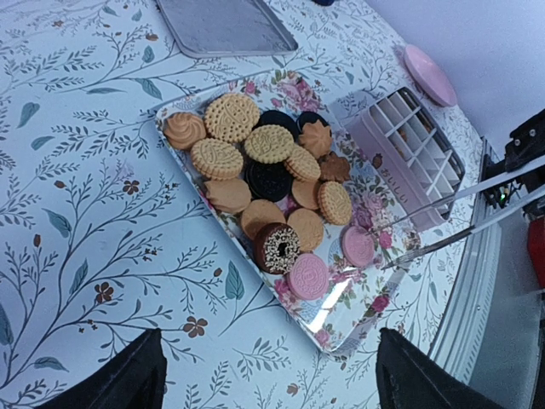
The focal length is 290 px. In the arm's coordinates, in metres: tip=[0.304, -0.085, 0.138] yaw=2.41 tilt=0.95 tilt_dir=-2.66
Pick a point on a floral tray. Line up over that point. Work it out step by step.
Floral tray: at (337, 319)
Spot straight below the gripper: (194, 331)
Error right in the image: about 0.138 m
Error up in the image: about 0.010 m
Image right, in the arm's axes = (cos(yaw), sin(yaw)) = (cos(2.41), sin(2.41)) = (-0.744, 0.668)
Image up, in the arm's axes = (-sin(yaw), cos(yaw)) = (-0.668, -0.744)
Move = error right * image right + error up * image up = 0.138 * (-0.744, 0.668) + 0.010 * (-0.668, -0.744) = (-0.109, 0.085) m
Target = tip + move = (0.304, -0.085) + (-0.109, 0.085) = (0.195, 0.000) m
Distance to move = sqrt((-0.109)^2 + 0.085^2) = 0.138 m
Lined up to begin with (within 0.02 m)? 0.138 >= 0.02, so no
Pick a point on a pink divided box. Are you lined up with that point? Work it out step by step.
Pink divided box: at (396, 132)
Spot straight below the gripper: (194, 331)
Error right in the image: about 0.226 m
Error up in the image: about 0.234 m
Image right, in the arm's axes = (cos(yaw), sin(yaw)) = (cos(2.41), sin(2.41)) = (-0.744, 0.668)
Image up, in the arm's axes = (-sin(yaw), cos(yaw)) = (-0.668, -0.744)
Move = error right * image right + error up * image up = 0.226 * (-0.744, 0.668) + 0.234 * (-0.668, -0.744) = (-0.324, -0.023) m
Target = tip + move = (0.304, -0.085) + (-0.324, -0.023) = (-0.020, -0.108) m
Distance to move = sqrt((-0.324)^2 + (-0.023)^2) = 0.325 m
Lined up (within 0.02 m)? 0.325 >= 0.02, so no
